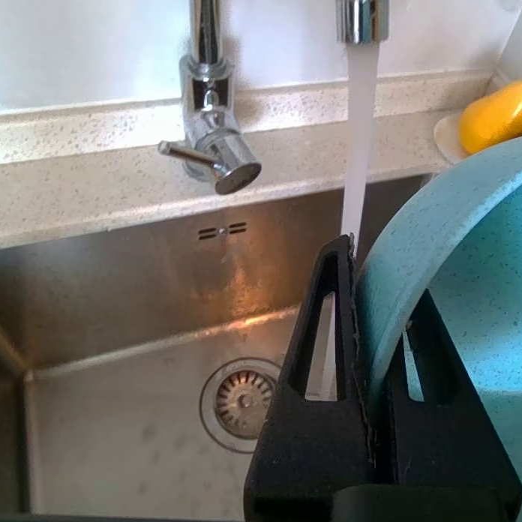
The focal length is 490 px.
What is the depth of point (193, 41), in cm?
40.1
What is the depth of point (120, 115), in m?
0.46
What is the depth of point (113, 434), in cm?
52.5
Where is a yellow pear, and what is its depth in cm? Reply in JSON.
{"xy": [499, 115], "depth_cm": 51.4}
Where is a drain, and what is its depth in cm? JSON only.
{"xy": [238, 388], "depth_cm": 57.0}
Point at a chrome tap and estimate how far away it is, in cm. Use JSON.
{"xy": [218, 158], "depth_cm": 40.1}
